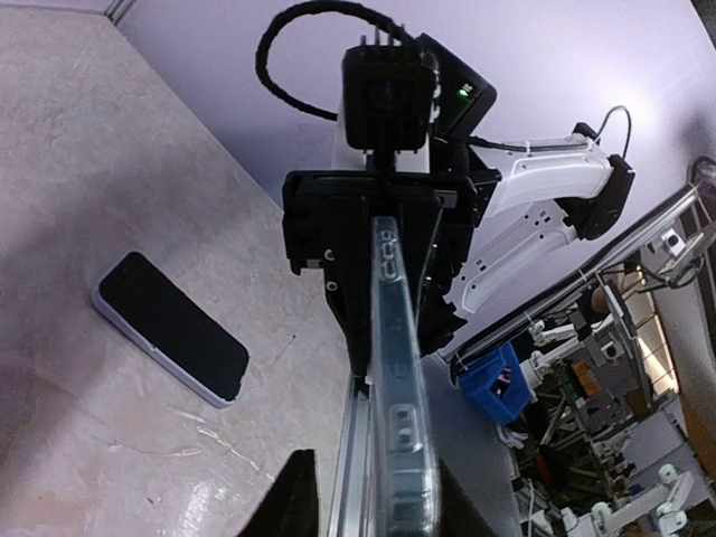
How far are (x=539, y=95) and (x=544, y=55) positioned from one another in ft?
0.245

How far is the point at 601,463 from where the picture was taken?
267.6cm

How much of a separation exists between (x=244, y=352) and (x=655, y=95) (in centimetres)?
82.0

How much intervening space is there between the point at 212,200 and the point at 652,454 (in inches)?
155.94

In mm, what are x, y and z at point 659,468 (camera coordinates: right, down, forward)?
(2682, 1777, 2495)

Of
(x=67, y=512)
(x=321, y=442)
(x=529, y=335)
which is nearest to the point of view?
(x=67, y=512)

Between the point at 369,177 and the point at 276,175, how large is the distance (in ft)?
1.773

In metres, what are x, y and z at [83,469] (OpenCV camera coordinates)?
(-0.169, 0.122, 0.179)

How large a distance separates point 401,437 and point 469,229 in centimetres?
15.4

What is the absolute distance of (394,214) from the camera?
0.615 feet

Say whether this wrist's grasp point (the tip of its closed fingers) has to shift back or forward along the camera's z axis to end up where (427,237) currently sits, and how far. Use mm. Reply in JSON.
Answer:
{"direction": "forward", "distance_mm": 78}

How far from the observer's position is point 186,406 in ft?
0.912

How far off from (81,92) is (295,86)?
363 millimetres

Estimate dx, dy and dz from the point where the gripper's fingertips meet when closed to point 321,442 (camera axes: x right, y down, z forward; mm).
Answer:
(-40, 129, 288)

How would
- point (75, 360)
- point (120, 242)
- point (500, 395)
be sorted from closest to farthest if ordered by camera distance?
1. point (75, 360)
2. point (120, 242)
3. point (500, 395)

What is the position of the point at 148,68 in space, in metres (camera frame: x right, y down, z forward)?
(-0.351, -0.333, 0.535)

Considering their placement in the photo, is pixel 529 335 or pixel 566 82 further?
pixel 529 335

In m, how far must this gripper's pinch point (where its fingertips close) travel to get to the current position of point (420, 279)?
0.085

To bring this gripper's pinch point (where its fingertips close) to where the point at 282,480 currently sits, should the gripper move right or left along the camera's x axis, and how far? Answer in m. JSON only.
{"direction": "left", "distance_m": 0.018}

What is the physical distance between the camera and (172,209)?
0.408 metres

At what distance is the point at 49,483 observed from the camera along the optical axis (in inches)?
6.06

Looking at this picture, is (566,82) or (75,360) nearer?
(75,360)

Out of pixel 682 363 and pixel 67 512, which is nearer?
pixel 67 512

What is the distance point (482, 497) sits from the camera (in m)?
0.579

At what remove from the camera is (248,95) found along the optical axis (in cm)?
64.0

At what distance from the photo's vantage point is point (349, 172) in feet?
0.668

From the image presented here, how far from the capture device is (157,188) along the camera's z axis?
40.4 centimetres
